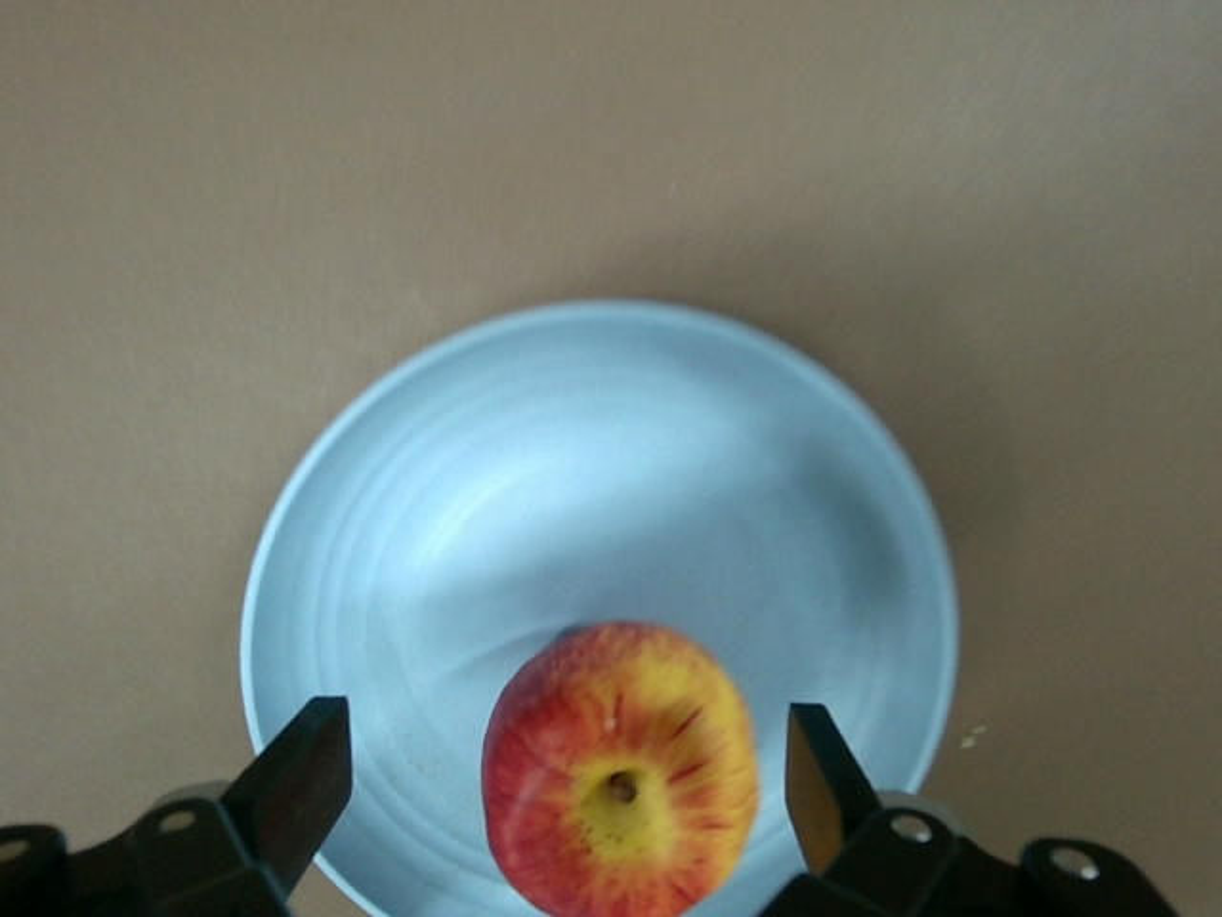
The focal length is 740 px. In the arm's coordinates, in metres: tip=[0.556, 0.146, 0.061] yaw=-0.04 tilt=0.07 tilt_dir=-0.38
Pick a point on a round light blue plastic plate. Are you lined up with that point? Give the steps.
Round light blue plastic plate: pixel (573, 459)
Spot straight below the gripper: (570, 734)
Gap right in the image: about 0.003 m
Gap up in the image: about 0.058 m
Image right, in the arm's axes = (cos(yaw), sin(yaw)) = (cos(-0.04), sin(-0.04)) = (0.999, -0.040)
Image up, in the arm's axes = (-sin(yaw), cos(yaw)) = (0.040, 0.999)
Move = gap right * image right + gap up * image up = 0.003 * (0.999, -0.040) + 0.058 * (0.040, 0.999) = (0.005, 0.058) m
Goal = tip + move = (0.556, 0.146) + (0.005, 0.058) = (0.561, 0.204) m
Distance to move = sqrt(0.005^2 + 0.058^2) = 0.058 m
Lined up (within 0.02 m)? 0.058 >= 0.02, so no
